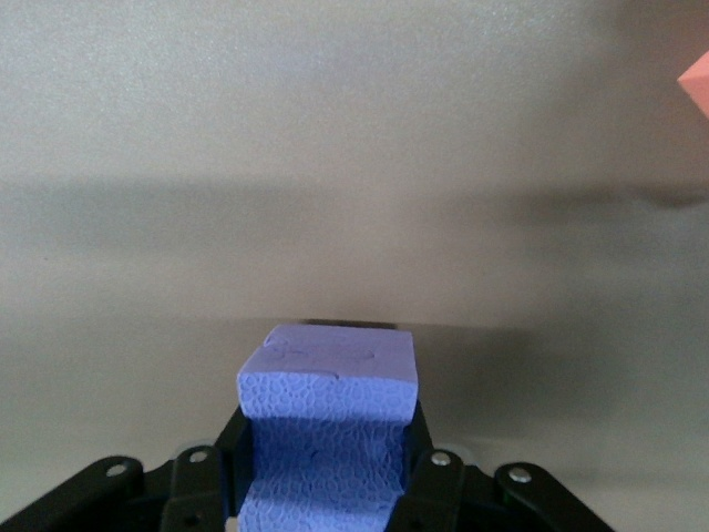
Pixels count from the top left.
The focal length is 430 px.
<question>How much distance separates the camera from the purple block @ 328,382?</question>
<answer>approx. 12.7 cm</answer>
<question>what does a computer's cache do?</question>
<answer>it keeps recently or often used data close at hand so it can be reached faster.</answer>
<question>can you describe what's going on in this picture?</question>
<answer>a black gripper at the bottom of the view has a block with a textured surface between its fingers. behind it is a plain, pale greyish surface with soft shadows across it. part of another object pokes in at the upper right edge.</answer>
<question>Of the two, pixel 551,34 and pixel 28,283, which one is farther back?</question>
<answer>pixel 28,283</answer>
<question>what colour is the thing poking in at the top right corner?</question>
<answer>pinkish coral</answer>
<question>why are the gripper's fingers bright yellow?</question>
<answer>they're not, they're black</answer>
